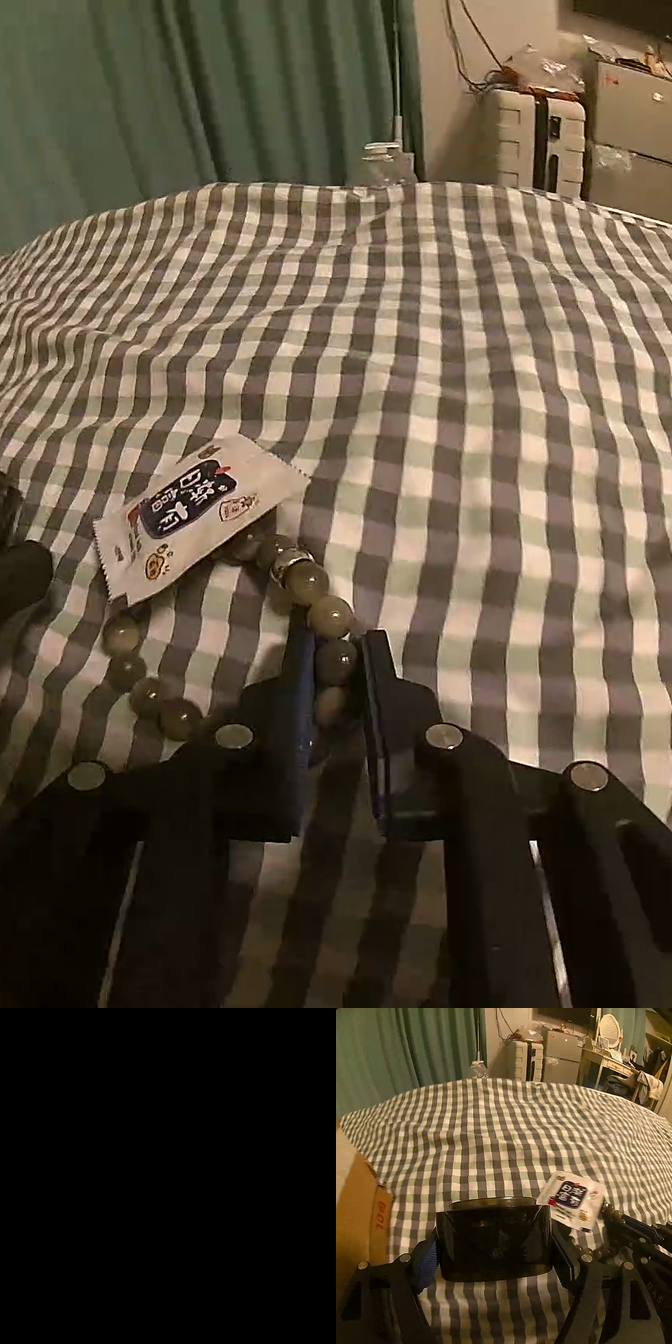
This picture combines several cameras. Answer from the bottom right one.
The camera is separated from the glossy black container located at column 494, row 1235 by 82 mm.
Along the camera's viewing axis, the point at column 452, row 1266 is 78 mm out.
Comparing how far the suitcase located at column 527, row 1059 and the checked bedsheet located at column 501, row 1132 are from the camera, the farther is the suitcase.
